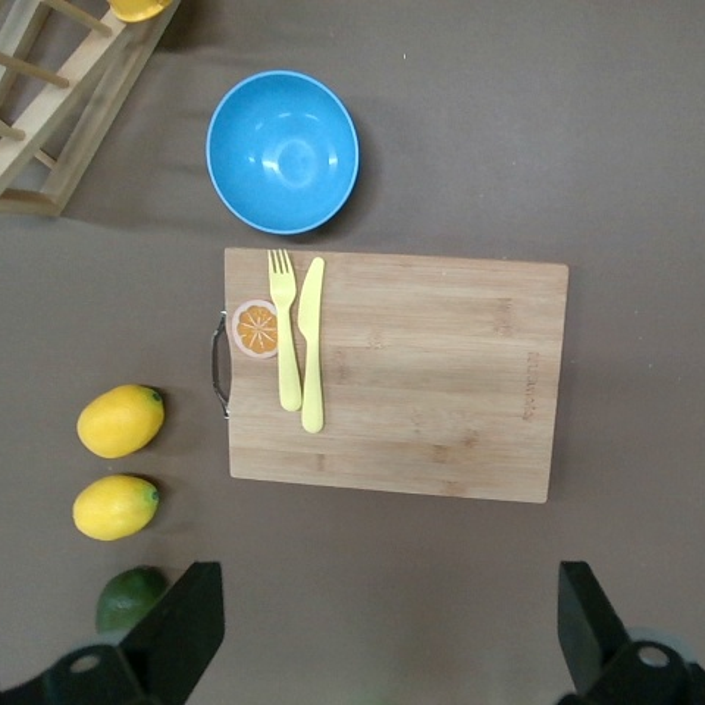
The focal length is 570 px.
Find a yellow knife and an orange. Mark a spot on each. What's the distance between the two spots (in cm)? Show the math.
Yellow knife: at (310, 297), depth ≈ 54.8 cm
Orange: at (254, 316), depth ≈ 55.6 cm
Difference across the image ≈ 5.9 cm
Depth difference = 55.6 - 54.8 = 0.8 cm
Straight-line distance = √(difference across the image² + depth difference²) = √(5.9² + 0.8²) = 6.0 cm
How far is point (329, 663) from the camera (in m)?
0.646
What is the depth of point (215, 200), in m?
0.553
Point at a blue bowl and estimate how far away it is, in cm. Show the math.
Position in the image: (281, 132)
Edge pixels: (282, 71), (282, 234)
Size in the image = 234 - 71 = 163 px
Real size ≈ 13.4 cm
Distance from the camera = focal length × real size / size in the image = 570 × 13.4 / 163 = 46.9 cm
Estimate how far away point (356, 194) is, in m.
0.542
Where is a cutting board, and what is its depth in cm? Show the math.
Position in the image: (441, 345)
Edge pixels: (230, 360), (557, 384)
Size in the image = √((557 - 230)² + (384 - 360)²) = 328 px
Real size ≈ 32.3 cm
Distance from the camera = focal length × real size / size in the image = 570 × 32.3 / 328 = 56.1 cm
